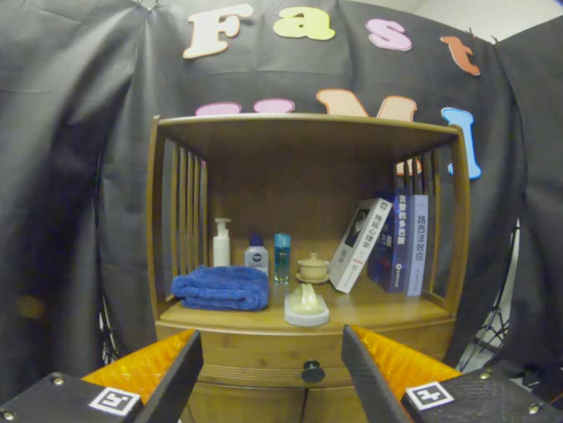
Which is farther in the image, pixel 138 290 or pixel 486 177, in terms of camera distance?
pixel 486 177

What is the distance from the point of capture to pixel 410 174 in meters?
0.700

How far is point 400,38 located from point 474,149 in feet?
2.060

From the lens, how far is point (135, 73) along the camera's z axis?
771 mm

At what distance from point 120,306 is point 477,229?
1275mm

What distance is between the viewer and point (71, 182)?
61.6cm

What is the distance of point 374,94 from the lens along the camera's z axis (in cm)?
85.6

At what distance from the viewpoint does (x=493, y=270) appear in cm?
84.0

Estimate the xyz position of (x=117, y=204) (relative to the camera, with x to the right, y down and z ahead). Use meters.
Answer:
(-0.501, -0.031, 0.735)

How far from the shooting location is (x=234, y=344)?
0.386 meters

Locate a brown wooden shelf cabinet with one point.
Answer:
[304, 284]

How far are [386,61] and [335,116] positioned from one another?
74.2 cm

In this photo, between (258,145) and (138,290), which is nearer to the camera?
(258,145)

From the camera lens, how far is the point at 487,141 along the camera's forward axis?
2.766ft

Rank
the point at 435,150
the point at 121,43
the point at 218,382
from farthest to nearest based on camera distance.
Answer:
1. the point at 121,43
2. the point at 435,150
3. the point at 218,382

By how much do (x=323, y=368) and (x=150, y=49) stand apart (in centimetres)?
123.6

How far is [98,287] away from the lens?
26.69 inches

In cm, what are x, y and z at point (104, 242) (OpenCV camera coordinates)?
(-53.9, 10.1, 71.0)
